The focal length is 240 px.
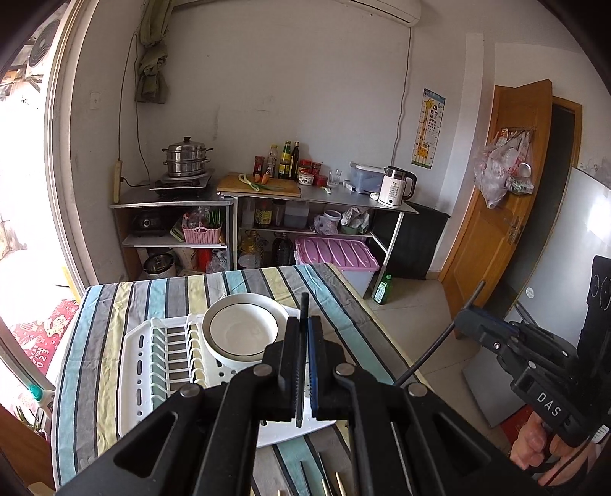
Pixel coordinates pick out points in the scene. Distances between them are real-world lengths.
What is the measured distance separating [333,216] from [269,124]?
78.9 cm

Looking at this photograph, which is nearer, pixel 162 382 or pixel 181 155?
pixel 162 382

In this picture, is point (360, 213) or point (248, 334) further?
point (360, 213)

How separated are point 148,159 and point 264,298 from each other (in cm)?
151.3

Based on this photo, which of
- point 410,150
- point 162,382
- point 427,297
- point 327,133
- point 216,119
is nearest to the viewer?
point 162,382

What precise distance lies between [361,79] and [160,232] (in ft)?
5.520

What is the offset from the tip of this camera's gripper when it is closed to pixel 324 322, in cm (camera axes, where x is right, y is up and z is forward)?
(5.1, -10.0, 38.7)

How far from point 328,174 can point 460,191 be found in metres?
1.158

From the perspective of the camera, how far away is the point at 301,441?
286mm

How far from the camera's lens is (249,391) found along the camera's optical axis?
68 millimetres

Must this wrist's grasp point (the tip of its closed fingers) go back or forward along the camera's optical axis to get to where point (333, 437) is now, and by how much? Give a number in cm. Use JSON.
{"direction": "forward", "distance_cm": 16.5}

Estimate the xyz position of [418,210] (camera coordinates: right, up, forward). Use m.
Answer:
(0.932, 0.419, 1.683)

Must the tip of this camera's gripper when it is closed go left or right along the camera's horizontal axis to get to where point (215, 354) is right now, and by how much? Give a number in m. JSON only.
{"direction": "left", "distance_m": 0.133}

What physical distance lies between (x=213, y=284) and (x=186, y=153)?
0.920m

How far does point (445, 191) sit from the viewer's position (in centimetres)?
176.6

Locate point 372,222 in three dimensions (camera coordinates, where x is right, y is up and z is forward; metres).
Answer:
(0.551, 0.312, 1.765)

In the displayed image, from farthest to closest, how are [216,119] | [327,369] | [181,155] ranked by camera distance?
[216,119] → [181,155] → [327,369]

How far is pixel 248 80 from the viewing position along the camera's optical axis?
1.156m

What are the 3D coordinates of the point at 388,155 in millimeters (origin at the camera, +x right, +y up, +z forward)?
(666, 824, 1581)

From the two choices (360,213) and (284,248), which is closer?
(360,213)

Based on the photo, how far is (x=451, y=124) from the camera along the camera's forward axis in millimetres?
1473

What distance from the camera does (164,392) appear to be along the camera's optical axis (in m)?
0.299

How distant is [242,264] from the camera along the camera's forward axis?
61.41 inches

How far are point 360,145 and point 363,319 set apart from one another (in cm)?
140.8

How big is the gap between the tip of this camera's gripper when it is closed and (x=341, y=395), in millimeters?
63

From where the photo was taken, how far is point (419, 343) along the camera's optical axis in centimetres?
138.1

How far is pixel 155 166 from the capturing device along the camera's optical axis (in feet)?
4.285
